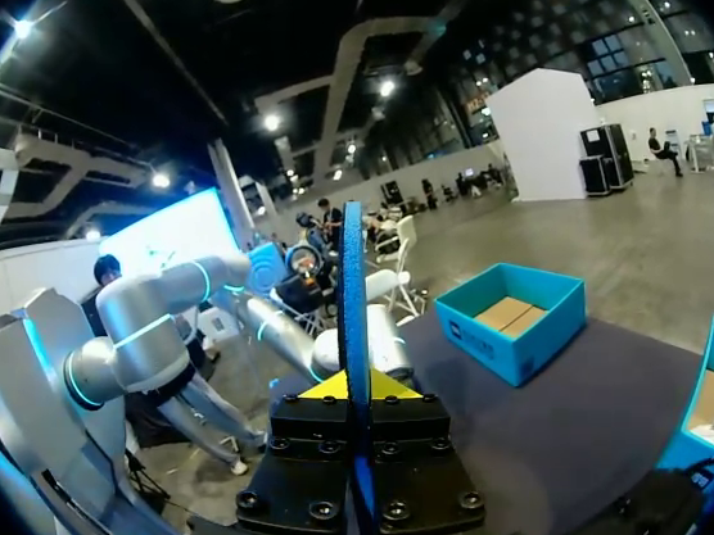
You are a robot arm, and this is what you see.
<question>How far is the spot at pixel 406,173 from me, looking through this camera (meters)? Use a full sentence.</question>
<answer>In camera coordinates, the spot at pixel 406,173 has a depth of 6.61 meters.</answer>
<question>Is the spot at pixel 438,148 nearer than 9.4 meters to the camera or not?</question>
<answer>Yes.</answer>
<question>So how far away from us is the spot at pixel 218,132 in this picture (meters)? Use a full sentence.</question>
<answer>The camera is separated from the spot at pixel 218,132 by 5.01 meters.</answer>
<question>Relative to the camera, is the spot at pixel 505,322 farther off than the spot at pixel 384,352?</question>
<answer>Yes.</answer>
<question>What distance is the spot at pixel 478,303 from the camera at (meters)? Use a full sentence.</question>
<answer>The depth of the spot at pixel 478,303 is 0.86 meters.</answer>
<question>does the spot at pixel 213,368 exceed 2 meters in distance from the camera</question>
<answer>Yes.</answer>
